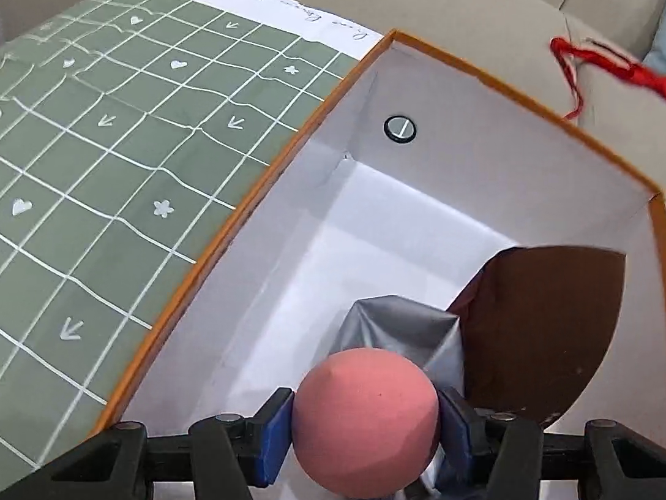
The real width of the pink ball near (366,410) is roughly 4 cm.
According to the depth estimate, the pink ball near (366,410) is 12 cm from the camera.
